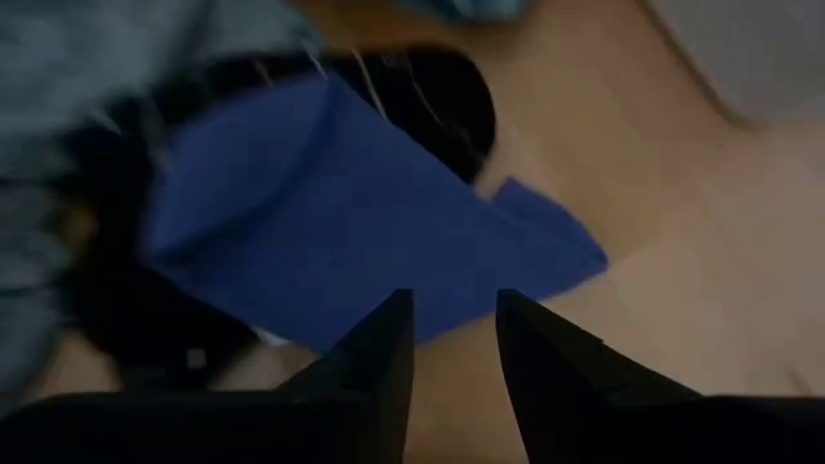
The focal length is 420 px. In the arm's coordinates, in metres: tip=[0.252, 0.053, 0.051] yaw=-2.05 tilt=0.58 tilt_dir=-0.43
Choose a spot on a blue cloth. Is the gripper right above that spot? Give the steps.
Blue cloth: pixel (348, 226)
Spot straight below the gripper: (449, 312)
Offset right in the picture ≈ -0.036 m
Offset up in the picture ≈ 0.031 m
Picture right, in the arm's axes = (cos(yaw), sin(yaw)) = (cos(-2.05), sin(-2.05)) = (-0.461, -0.887)
Picture up, in the arm's axes = (-sin(yaw), cos(yaw)) = (0.887, -0.461)
Move = offset right × picture right + offset up × picture up = -0.036 × (-0.461, -0.887) + 0.031 × (0.887, -0.461) = (0.044, 0.018) m
Target = tip + move = (0.252, 0.053) + (0.044, 0.018) = (0.296, 0.071) m
Distance to move = √(0.044² + 0.018²) = 0.048 m
Lined up (within 0.02 m)? 0.048 ≥ 0.02, so no
